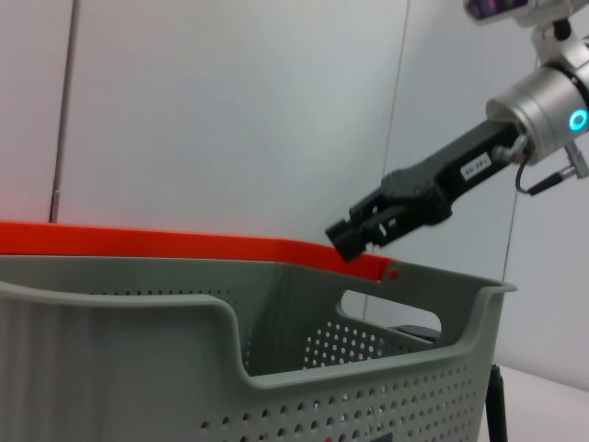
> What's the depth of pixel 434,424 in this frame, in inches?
Depth: 13.5 inches.
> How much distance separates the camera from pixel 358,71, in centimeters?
Roughly 65.0 centimeters from the viewpoint.
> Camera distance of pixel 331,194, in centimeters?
Around 64.4 centimeters.
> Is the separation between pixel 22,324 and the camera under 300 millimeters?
Yes
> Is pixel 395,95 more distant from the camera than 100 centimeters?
No
